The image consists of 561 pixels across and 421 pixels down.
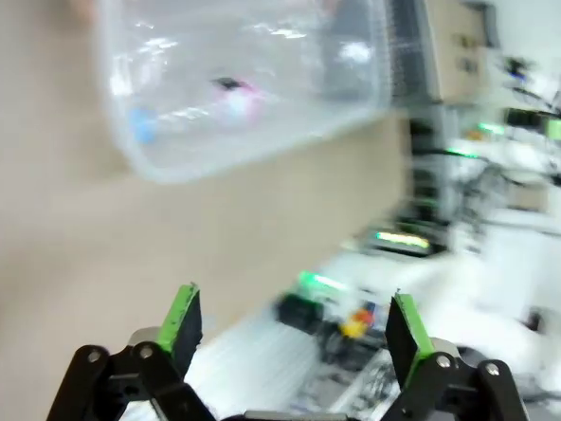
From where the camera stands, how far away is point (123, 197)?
38.4cm

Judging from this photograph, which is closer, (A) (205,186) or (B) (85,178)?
(B) (85,178)

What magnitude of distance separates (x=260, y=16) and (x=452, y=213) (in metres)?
1.602

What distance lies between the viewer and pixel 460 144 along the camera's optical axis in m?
1.682

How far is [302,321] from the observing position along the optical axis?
30.72 inches

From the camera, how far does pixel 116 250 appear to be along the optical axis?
0.385 m

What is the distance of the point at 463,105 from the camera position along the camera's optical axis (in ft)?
5.522

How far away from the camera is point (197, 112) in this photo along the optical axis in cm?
43.5

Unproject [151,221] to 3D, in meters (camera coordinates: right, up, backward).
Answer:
(-0.164, -0.014, -0.415)

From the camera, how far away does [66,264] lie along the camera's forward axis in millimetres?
340

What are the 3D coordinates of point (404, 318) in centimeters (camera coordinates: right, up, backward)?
(4.8, -4.2, -12.3)

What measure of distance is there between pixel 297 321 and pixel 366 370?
16.61 inches

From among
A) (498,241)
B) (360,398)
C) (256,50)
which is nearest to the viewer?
(256,50)

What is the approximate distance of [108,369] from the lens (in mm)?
92

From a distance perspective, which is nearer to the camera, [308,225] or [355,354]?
[308,225]

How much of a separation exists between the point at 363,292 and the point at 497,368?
0.759 metres

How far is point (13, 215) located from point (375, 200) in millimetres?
720

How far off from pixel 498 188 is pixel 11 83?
7.462 ft

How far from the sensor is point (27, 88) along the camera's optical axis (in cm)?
28.3

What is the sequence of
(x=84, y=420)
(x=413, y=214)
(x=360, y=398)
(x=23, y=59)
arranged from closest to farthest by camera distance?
1. (x=84, y=420)
2. (x=23, y=59)
3. (x=360, y=398)
4. (x=413, y=214)

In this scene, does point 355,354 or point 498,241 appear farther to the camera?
point 498,241

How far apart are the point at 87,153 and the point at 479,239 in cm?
194.6

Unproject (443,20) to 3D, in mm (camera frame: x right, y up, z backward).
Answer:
(793, 926, -1367)
